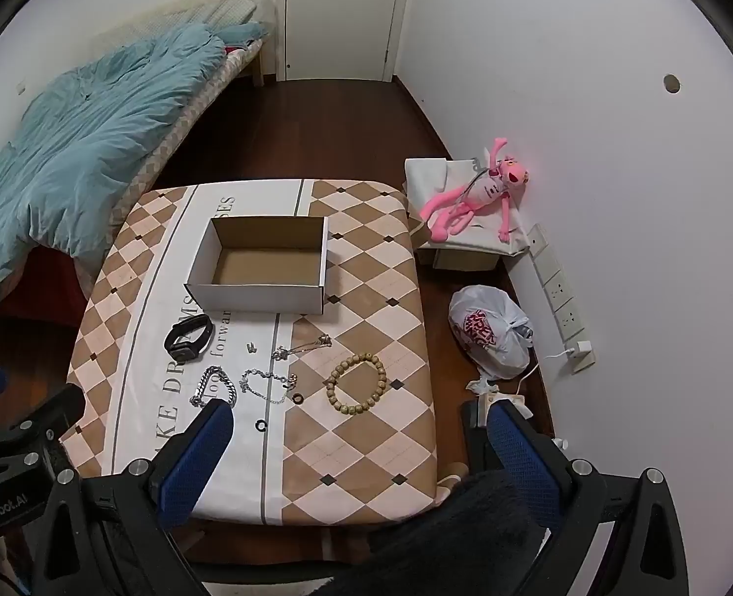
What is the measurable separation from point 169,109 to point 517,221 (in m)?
1.13

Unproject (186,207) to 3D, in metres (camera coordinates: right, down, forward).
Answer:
(-0.351, -0.183, 0.502)

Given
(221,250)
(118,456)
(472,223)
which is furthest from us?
(472,223)

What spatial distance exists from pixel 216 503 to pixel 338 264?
0.38 meters

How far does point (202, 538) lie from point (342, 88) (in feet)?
8.56

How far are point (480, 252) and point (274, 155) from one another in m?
1.08

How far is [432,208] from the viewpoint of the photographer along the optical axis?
0.91 metres

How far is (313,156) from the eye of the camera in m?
1.36

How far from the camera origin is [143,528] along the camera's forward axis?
0.125 feet

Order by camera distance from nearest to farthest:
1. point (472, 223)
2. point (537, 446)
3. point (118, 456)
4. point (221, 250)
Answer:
point (537, 446)
point (118, 456)
point (221, 250)
point (472, 223)

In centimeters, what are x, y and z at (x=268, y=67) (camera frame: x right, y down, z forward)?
(-75.7, -185.0, 180.9)

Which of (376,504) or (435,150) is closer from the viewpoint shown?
(376,504)

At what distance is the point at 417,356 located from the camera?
1.310 feet

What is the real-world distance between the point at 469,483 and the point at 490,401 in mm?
457

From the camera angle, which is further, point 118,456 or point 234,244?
point 234,244

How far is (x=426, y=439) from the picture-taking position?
13.48 inches

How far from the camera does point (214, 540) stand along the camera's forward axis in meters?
0.53

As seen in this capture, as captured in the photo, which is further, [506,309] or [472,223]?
[472,223]

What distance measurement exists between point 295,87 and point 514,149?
1806 mm

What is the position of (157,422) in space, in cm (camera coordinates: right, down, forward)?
(-27.5, 16.0, 30.4)

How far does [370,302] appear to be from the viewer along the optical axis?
0.43 meters

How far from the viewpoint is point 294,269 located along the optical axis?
1.469 feet

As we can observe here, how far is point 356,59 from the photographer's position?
6.151 feet
